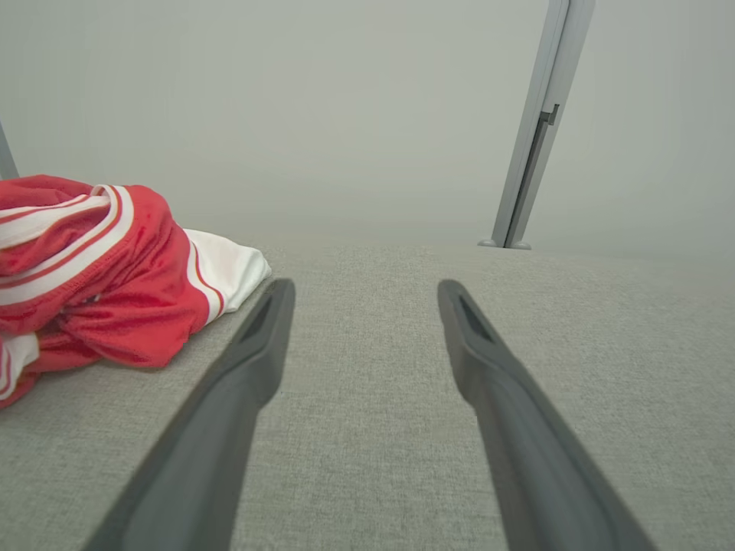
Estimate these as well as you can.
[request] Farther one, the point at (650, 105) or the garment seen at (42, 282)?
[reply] The point at (650, 105).
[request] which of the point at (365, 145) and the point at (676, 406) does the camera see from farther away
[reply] The point at (365, 145).
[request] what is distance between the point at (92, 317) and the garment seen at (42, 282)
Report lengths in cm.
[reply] ~3.5 cm.
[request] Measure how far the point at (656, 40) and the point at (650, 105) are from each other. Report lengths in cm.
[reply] ~10.2 cm.
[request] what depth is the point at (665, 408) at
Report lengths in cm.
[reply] ~24.4 cm.
